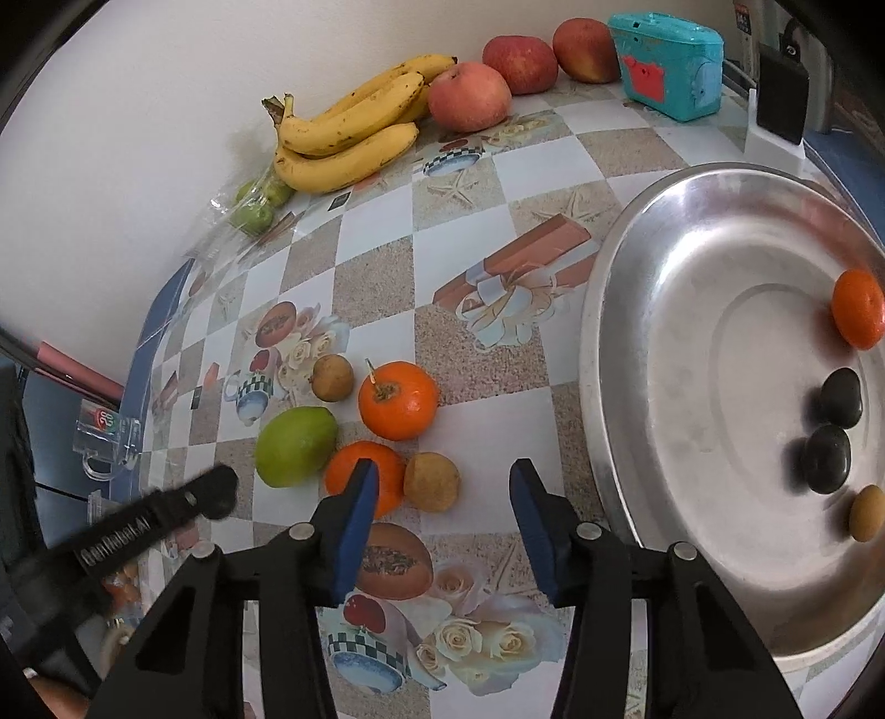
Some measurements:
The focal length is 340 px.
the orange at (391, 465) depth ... 5.7 in
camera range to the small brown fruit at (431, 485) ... 5.2 in
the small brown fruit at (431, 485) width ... 0.9 in
